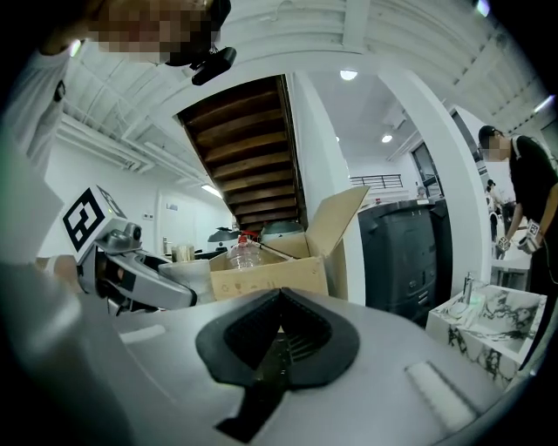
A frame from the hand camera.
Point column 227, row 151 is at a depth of 156.0 cm.
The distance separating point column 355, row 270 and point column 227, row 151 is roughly 187.1 cm.
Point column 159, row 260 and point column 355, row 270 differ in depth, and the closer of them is point column 159, row 260.
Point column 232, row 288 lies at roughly 42.7 cm from the camera.
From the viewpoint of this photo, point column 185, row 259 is 13.7 cm away.
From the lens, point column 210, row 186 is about 275.5 cm away.
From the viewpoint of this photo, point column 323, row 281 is 37.9 cm away.
